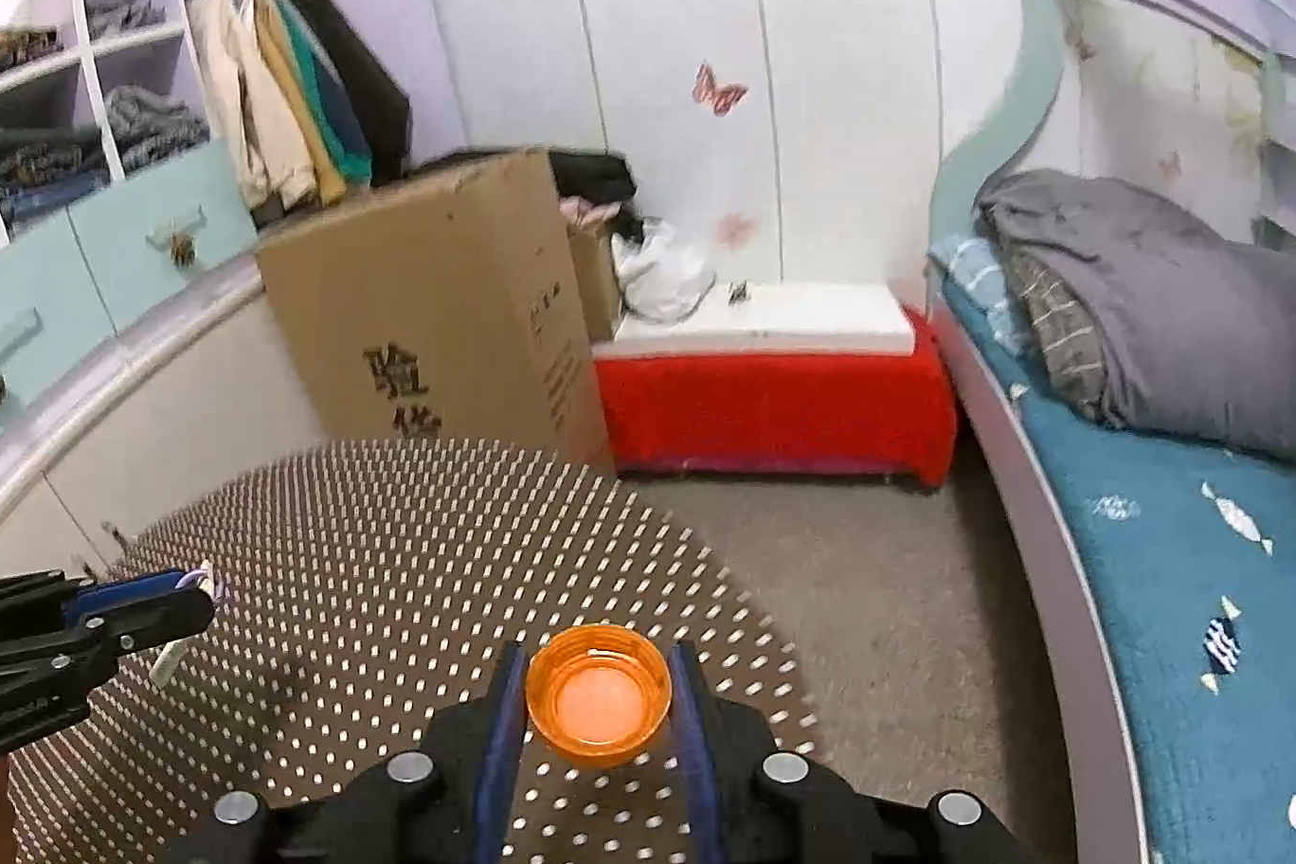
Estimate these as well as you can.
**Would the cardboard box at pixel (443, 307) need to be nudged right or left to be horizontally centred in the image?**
right

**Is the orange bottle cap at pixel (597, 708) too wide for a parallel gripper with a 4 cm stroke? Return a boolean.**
false

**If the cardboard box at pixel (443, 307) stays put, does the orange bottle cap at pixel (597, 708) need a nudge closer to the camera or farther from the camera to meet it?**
farther

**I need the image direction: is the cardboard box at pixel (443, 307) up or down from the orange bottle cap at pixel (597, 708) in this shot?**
up

